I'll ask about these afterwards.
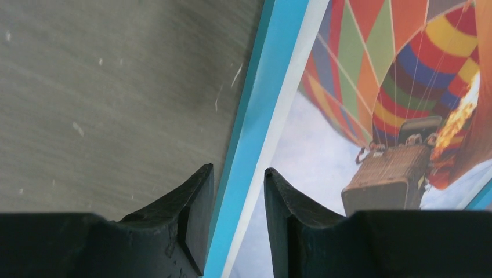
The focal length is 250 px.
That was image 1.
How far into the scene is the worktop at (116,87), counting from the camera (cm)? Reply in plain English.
I'd say 16.0 centimetres.
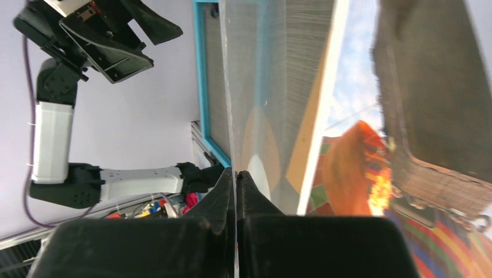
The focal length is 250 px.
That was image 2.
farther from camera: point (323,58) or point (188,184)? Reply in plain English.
Point (188,184), it's more distant.
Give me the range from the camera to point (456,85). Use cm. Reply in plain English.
Approximately 19.2 centimetres.
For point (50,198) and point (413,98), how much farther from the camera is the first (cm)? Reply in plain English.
My estimate is 27.6 centimetres.
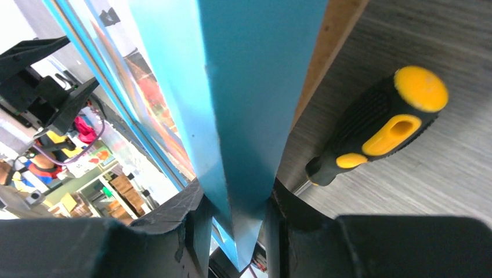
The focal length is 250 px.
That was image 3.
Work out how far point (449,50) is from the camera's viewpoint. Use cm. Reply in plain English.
Roughly 9.4 centimetres from the viewpoint.
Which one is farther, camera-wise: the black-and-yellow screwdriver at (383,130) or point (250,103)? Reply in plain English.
Probably the black-and-yellow screwdriver at (383,130).
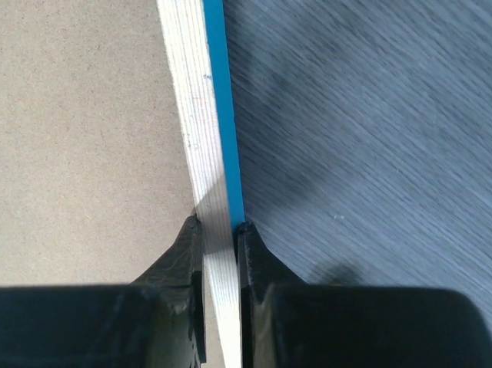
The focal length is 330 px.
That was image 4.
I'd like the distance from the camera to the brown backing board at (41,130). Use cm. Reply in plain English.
Its depth is about 15.3 centimetres.
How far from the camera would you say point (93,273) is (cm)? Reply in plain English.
About 20.0 centimetres from the camera.
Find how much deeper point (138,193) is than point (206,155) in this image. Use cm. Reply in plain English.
By about 3.6 centimetres.
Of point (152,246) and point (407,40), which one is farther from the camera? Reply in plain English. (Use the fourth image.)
Point (152,246) is the farther one.
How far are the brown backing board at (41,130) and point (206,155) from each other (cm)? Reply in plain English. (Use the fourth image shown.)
~8.8 centimetres
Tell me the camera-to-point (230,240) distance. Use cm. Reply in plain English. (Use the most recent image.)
Roughly 11.6 centimetres from the viewpoint.
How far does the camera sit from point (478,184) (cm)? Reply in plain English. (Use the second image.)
Somewhere near 20.2 centimetres.
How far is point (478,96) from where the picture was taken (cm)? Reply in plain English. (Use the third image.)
The camera is 9.7 centimetres from point (478,96).
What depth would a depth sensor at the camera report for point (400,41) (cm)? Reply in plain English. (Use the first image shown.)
Approximately 17.7 centimetres.
